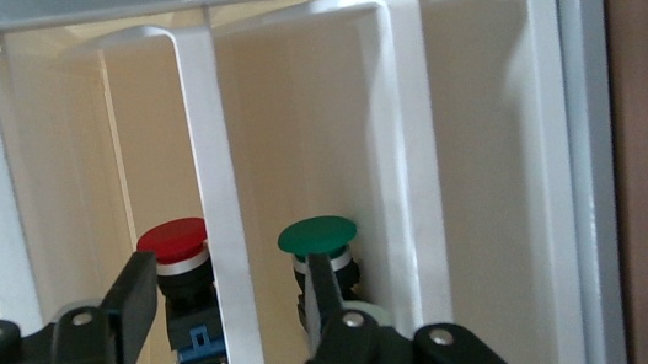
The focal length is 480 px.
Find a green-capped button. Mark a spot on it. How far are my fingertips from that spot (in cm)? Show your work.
Where the fingertips would meet: pixel (228, 293), depth ≈ 16.4 cm
Green-capped button: pixel (317, 237), depth ≈ 22.7 cm
Forward = object depth - fingertip depth = 22.7 - 16.4 = 6.3 cm
Right of the fingertips ≈ 3.9 cm
Down from the fingertips ≈ -0.3 cm
Straight-line distance = sqrt(forward^2 + right^2 + down^2) = sqrt(6.3^2 + 3.9^2 + (-0.3)^2) = 7.4 cm
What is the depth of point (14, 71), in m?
0.158
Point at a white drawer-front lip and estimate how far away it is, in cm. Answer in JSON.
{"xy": [218, 182], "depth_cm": 15.7}
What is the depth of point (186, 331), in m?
0.213
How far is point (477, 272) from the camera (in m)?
0.233
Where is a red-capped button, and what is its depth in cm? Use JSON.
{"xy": [175, 246], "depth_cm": 21.5}
